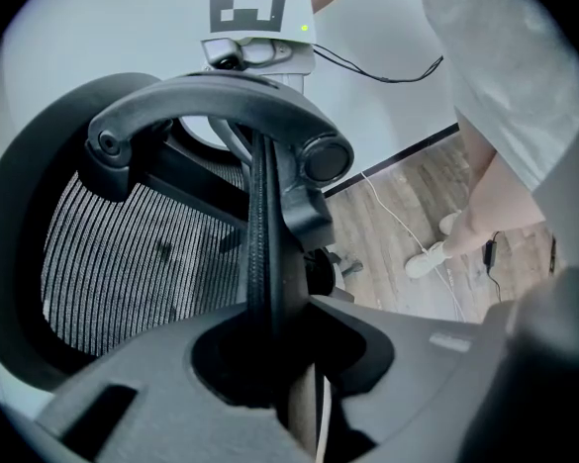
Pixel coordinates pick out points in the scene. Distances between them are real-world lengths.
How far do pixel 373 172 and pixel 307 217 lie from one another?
1148 millimetres

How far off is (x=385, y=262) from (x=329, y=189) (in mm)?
677

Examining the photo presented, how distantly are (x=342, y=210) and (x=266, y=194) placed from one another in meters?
1.105

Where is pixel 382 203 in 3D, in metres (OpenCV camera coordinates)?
(0.621, -0.185, 0.903)

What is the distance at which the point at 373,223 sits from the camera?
91.9 cm

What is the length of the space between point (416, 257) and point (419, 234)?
5.15 inches

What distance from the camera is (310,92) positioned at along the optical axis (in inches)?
20.38

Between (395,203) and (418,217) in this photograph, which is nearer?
(418,217)

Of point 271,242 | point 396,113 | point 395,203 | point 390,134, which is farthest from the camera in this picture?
point 395,203

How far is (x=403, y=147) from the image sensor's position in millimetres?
779

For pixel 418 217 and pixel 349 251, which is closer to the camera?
pixel 418 217

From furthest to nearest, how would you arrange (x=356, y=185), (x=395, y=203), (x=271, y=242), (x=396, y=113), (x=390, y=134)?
(x=356, y=185), (x=395, y=203), (x=390, y=134), (x=396, y=113), (x=271, y=242)

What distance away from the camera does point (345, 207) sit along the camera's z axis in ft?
3.573

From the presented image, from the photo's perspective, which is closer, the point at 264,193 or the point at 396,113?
the point at 264,193

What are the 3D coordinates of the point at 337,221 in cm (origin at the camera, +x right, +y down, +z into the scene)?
(36.2, -7.8, 111.3)

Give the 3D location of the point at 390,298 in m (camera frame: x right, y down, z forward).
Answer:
(0.581, 0.384, 0.735)

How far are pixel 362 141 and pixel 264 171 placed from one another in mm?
937

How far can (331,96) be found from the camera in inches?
21.20

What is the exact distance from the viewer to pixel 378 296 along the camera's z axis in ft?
2.568

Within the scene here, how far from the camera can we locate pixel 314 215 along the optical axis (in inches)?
3.43

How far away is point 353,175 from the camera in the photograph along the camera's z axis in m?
0.997

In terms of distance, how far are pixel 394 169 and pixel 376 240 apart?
1.700 feet

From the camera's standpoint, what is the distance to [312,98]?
0.542 metres
